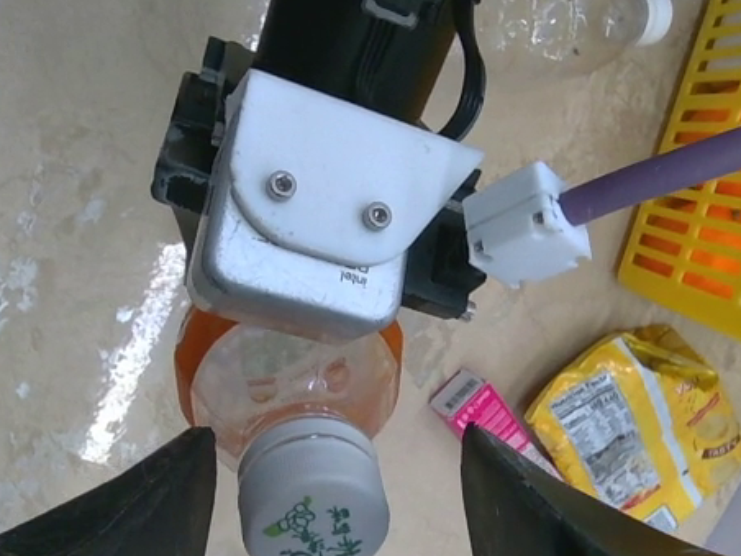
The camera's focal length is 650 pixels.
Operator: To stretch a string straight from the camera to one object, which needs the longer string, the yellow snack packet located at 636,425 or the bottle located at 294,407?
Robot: the yellow snack packet
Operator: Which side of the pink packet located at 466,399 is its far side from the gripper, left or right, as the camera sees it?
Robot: right
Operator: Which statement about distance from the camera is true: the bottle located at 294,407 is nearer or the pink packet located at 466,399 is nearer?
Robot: the bottle is nearer
